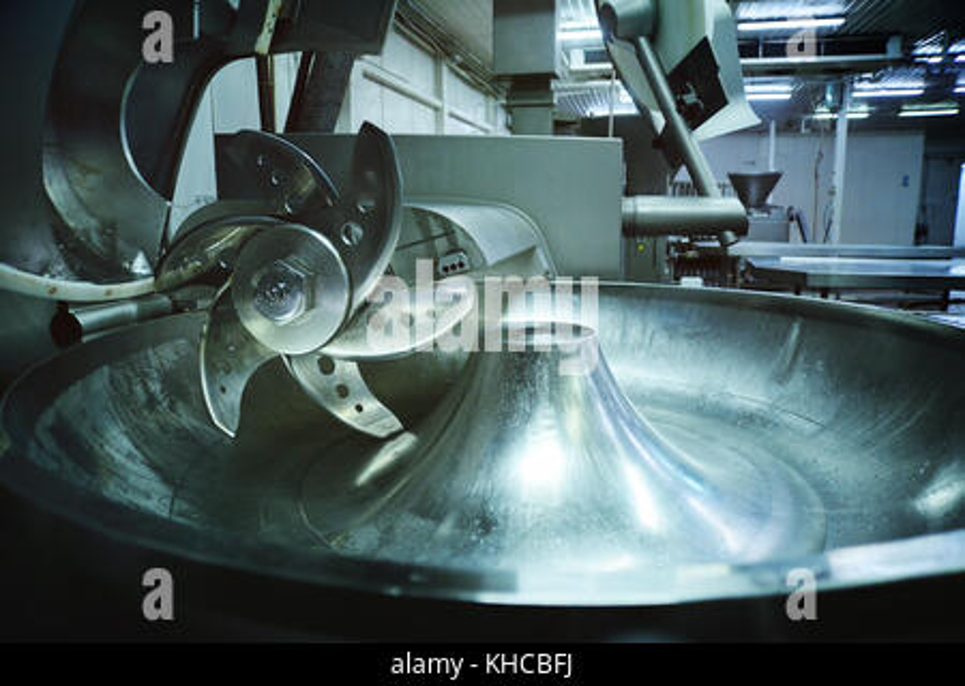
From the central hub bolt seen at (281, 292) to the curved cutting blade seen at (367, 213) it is 15.1 centimeters.
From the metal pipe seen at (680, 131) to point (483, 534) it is 127.6 centimeters.
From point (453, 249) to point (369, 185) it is 56.7 centimeters.
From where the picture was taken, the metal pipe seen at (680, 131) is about 204.7 centimeters away.
